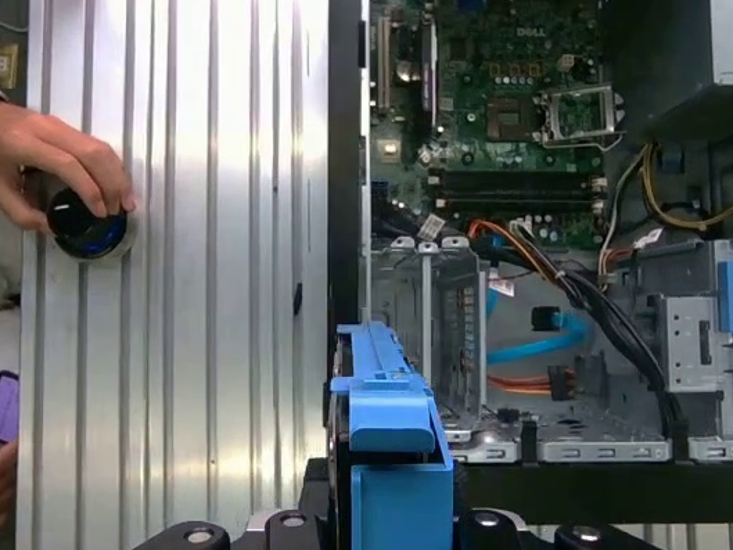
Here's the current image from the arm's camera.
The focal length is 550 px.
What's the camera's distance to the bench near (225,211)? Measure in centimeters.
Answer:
Approx. 51cm.
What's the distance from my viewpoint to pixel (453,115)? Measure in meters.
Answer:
Approx. 0.51m.
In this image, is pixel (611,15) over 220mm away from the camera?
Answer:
Yes.
